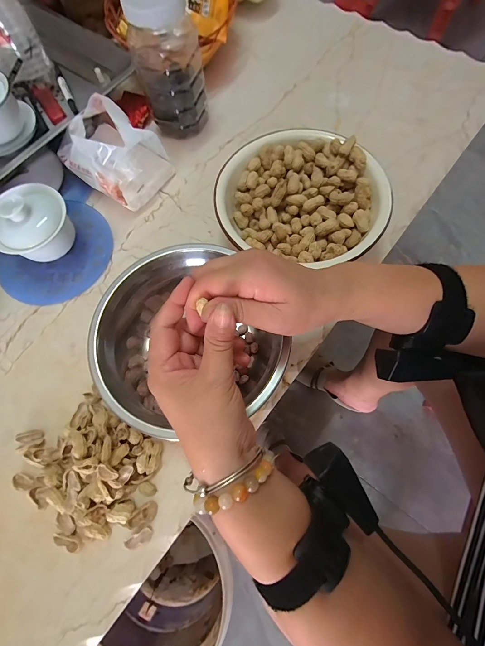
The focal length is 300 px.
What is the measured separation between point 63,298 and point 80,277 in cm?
3.3

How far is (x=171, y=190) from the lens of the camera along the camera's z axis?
1.404 ft

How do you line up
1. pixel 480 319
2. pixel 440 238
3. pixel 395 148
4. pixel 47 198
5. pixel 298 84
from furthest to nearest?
pixel 440 238 > pixel 298 84 > pixel 395 148 > pixel 47 198 > pixel 480 319

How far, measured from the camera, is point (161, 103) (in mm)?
418

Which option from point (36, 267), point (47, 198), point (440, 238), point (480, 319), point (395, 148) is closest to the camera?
point (480, 319)

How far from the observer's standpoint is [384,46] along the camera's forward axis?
511mm

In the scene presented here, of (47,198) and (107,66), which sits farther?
(107,66)

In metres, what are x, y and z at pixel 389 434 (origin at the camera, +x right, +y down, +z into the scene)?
(0.367, 0.279, 0.746)

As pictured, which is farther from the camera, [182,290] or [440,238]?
[440,238]

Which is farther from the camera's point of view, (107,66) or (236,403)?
(107,66)

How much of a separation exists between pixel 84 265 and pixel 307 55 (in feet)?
1.687

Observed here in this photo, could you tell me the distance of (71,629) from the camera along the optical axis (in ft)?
0.884

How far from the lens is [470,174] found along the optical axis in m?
1.009

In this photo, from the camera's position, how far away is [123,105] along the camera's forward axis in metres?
0.475

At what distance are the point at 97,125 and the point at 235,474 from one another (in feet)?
1.619

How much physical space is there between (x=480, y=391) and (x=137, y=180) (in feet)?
1.521

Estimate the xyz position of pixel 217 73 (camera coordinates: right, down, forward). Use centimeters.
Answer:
(-4.0, -40.7, 48.6)

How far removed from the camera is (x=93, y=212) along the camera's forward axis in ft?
1.366

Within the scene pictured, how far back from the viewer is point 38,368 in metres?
0.353

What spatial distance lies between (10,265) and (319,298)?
409mm

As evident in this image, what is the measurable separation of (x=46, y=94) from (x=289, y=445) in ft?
2.524

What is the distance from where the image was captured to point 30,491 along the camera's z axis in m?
0.302

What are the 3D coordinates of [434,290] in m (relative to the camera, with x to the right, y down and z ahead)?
(0.162, -0.027, 0.252)
